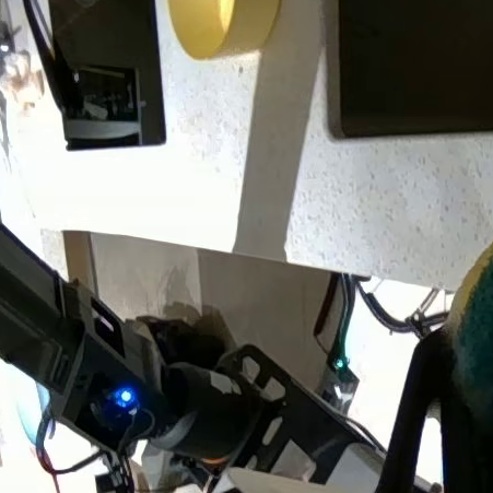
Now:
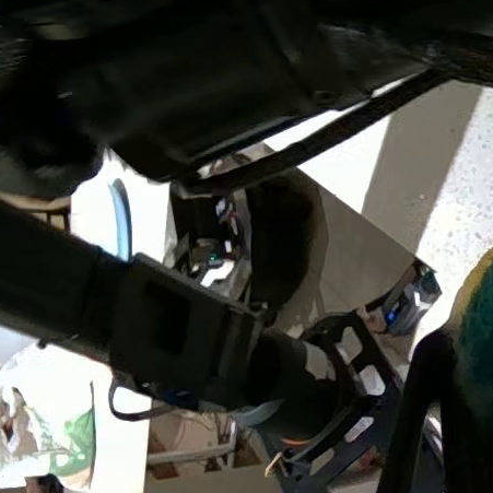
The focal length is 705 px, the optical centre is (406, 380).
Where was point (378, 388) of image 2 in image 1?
[280, 393]
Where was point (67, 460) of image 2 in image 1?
out of view
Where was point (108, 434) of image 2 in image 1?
out of view
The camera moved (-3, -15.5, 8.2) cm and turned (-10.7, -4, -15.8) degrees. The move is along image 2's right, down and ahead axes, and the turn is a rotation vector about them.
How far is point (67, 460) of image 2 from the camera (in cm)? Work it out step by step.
Same point in image 1: out of view, so can't triangulate
Estimated depth ≈ 157.0 cm
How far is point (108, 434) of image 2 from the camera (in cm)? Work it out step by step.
Same point in image 1: out of view, so can't triangulate
Estimated depth ≈ 150.0 cm
